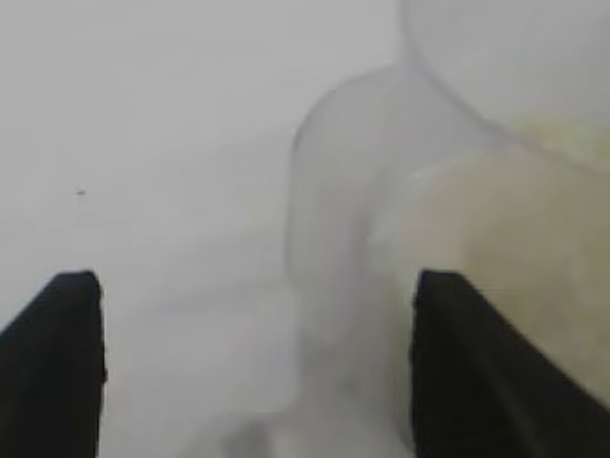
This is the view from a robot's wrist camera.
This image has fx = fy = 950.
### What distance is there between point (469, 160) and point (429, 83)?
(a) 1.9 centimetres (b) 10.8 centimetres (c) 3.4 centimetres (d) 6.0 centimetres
c

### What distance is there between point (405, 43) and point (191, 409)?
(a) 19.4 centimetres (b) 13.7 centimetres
b

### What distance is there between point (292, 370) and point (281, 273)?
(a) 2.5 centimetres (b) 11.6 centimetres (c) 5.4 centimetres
a

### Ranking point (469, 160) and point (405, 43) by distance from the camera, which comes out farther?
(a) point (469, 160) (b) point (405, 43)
b

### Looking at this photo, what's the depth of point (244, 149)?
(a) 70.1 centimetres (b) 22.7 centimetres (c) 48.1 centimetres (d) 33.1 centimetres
b

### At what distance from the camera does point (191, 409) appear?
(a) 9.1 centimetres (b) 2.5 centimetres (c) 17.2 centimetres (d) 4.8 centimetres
c

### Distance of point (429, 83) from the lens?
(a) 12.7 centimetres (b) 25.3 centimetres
b

